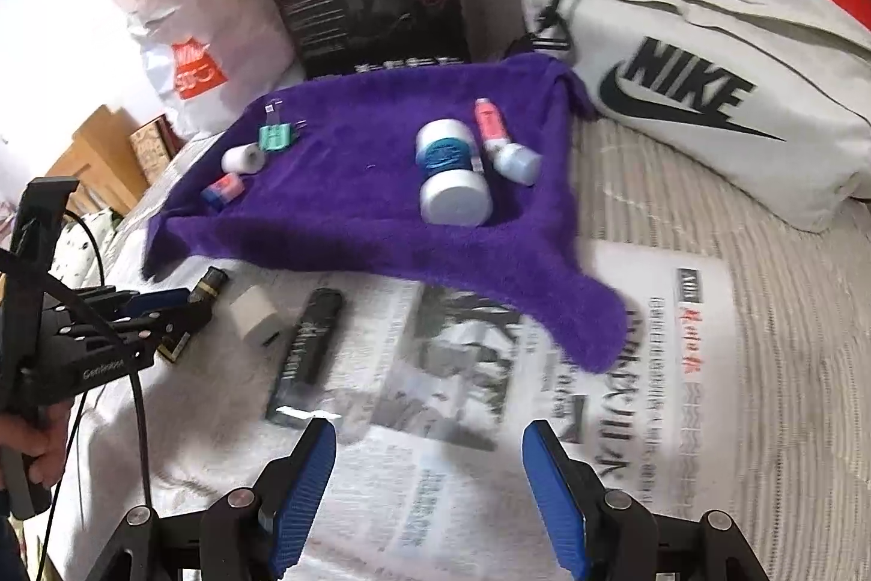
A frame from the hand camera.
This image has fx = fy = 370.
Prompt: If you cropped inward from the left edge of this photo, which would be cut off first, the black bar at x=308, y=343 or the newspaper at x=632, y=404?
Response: the black bar

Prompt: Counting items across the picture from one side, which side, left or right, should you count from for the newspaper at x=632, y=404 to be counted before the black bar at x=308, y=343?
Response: right

